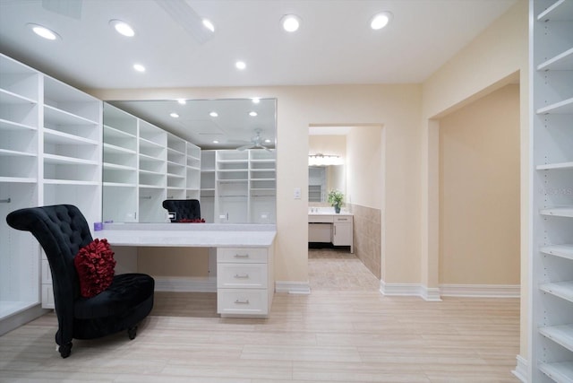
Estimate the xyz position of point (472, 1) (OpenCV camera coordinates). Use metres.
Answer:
(1.25, -1.27, 1.54)

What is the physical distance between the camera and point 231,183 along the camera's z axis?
2.81 metres

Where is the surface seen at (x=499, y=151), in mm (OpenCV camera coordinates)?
(2443, -463, 2635)

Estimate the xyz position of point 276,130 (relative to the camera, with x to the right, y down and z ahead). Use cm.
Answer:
(-12, -73, 274)

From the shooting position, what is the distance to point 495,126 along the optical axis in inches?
103

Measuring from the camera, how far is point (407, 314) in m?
2.26

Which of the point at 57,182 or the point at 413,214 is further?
the point at 413,214

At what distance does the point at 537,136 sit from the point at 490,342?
165cm

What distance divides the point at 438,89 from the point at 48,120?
13.6 ft

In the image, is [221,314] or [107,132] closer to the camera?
[221,314]

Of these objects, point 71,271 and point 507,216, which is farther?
point 507,216

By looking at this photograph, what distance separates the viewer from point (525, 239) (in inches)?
58.5

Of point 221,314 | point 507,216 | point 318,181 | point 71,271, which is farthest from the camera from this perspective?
point 318,181

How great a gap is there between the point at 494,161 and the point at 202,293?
376 cm

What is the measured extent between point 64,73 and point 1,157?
3.43ft

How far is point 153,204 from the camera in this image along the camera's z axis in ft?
9.20

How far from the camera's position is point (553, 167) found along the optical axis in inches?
44.4

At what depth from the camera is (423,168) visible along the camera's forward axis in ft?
8.73

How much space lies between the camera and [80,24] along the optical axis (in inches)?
69.1

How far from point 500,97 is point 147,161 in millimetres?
4205

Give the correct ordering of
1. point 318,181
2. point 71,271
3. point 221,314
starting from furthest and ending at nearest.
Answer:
point 318,181 > point 221,314 > point 71,271

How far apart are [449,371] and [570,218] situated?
3.90 ft

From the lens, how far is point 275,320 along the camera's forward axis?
83.6 inches
